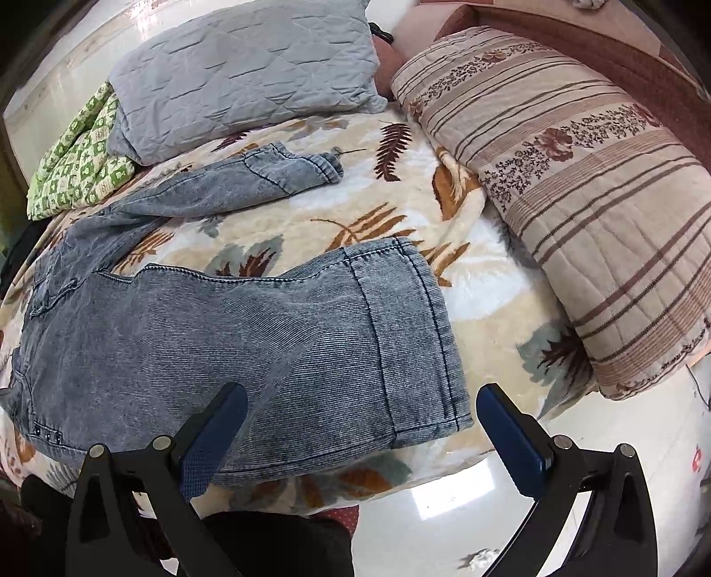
**Does the surface at (394, 454) appear closer to the camera than the surface at (291, 235) in this picture? Write 1 for yes and 0 for no.**
1

**State how much farther from the camera the surface at (337, 142) is than the surface at (433, 236).**
14.2 centimeters

**Quick one: depth of the surface at (202, 236)?**
27.8 centimeters

**How much distance lies between the surface at (433, 236) and the surface at (291, 235), point to point?**
14.9 centimeters

